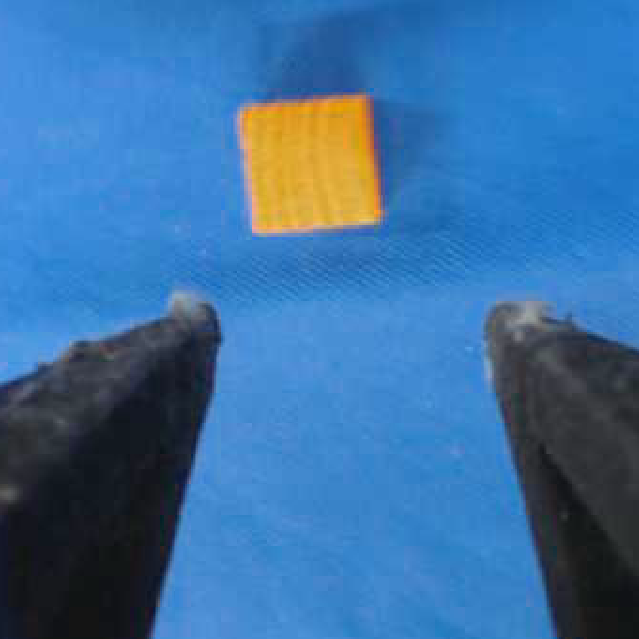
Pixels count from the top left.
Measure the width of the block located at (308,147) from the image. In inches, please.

1.0

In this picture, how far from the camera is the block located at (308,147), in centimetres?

23.8

